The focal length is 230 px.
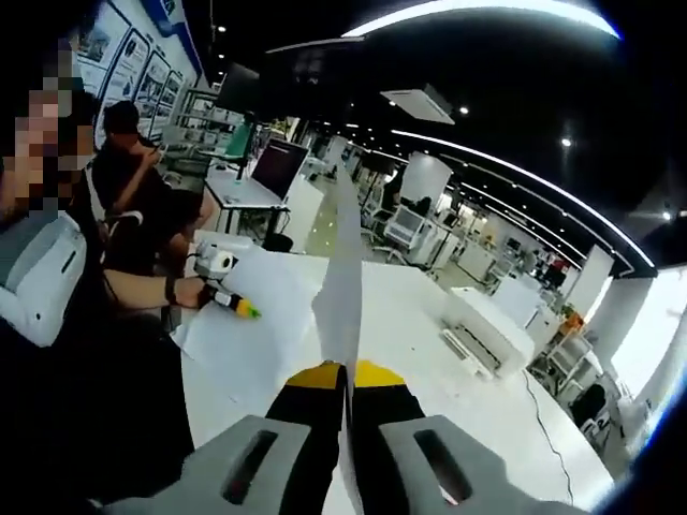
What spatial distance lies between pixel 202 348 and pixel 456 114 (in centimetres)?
381.9

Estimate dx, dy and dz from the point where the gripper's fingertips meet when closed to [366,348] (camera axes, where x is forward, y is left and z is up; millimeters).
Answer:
(426, -47, -172)

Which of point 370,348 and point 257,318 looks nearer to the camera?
point 257,318

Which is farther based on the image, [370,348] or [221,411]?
[370,348]

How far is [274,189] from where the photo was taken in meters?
0.865

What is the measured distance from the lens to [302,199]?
7.176 feet

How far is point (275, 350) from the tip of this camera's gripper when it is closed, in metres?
0.350

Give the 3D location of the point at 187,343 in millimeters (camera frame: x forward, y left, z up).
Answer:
(334, 299, -159)

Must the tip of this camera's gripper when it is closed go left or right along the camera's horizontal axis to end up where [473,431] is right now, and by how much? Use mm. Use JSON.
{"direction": "right", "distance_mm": 313}

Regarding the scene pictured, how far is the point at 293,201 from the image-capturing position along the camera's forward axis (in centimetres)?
218.8

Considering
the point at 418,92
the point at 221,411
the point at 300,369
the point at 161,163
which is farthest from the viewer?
the point at 161,163

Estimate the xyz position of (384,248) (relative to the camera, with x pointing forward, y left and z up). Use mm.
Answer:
(3803, -691, 207)

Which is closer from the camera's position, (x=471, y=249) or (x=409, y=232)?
(x=409, y=232)

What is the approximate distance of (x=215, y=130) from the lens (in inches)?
137.79

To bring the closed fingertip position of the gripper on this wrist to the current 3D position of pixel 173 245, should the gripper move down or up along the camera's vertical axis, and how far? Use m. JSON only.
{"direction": "up", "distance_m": 0.136}

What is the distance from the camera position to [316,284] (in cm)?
72.5

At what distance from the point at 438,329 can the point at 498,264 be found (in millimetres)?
4849

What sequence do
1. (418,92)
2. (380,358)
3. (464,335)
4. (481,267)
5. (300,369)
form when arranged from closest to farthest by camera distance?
(300,369)
(380,358)
(464,335)
(418,92)
(481,267)

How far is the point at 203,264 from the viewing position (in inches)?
15.94

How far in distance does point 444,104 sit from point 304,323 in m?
3.400

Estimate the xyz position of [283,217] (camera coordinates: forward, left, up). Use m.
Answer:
(2.230, 0.614, 0.443)

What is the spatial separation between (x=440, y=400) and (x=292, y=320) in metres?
0.420

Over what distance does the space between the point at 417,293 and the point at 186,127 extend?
17.217 ft

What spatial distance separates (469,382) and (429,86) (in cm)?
322.3

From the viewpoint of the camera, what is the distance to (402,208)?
10.257ft

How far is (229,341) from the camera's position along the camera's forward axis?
398mm

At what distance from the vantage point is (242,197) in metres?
0.762
